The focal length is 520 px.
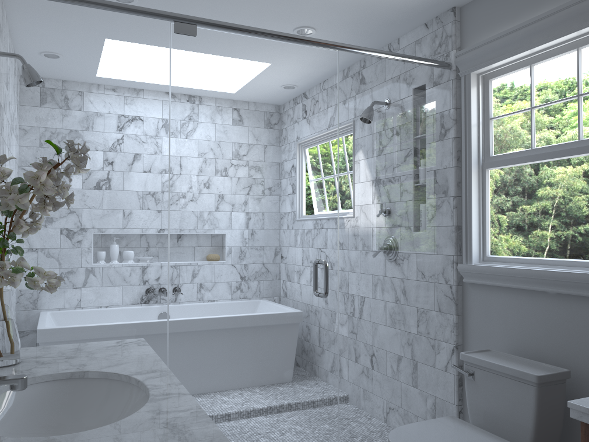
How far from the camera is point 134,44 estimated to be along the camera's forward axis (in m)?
7.09

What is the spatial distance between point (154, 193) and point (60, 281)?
4898mm

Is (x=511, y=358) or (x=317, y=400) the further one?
(x=317, y=400)

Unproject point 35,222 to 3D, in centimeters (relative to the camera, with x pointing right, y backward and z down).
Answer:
(-84, -168, 0)

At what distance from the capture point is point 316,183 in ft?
22.5

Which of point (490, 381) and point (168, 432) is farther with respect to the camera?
point (490, 381)

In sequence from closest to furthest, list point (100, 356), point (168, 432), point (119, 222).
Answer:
point (168, 432) → point (100, 356) → point (119, 222)

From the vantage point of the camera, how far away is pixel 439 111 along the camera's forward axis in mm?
6485

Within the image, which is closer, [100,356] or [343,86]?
[100,356]

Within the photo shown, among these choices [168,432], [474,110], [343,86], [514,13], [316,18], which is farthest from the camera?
[343,86]

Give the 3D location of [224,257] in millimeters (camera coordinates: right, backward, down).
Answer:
(-865, -6375, 452)

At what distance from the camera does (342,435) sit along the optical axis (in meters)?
4.71

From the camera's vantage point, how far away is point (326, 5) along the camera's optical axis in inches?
112

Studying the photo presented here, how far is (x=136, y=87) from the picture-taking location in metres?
7.01

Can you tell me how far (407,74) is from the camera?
6780mm

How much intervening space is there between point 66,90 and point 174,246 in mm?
2562

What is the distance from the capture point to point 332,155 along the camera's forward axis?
6799mm

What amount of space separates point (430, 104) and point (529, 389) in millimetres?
4998

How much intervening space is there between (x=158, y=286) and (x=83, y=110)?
2.60m

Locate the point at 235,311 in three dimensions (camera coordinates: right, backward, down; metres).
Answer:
(-0.70, -6.08, 1.06)

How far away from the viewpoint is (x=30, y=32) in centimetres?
618

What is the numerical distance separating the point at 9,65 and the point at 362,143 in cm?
427

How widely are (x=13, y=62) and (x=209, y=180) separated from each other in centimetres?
271
